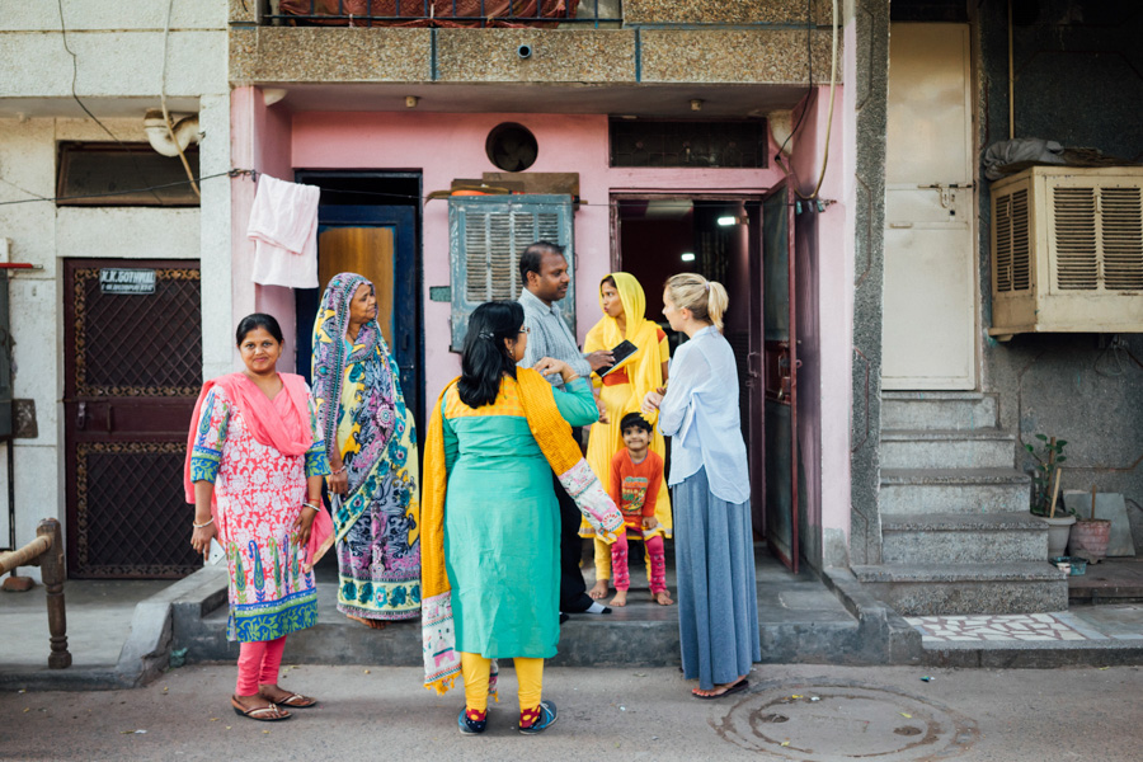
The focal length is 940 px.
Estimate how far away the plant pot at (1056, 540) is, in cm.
657.8
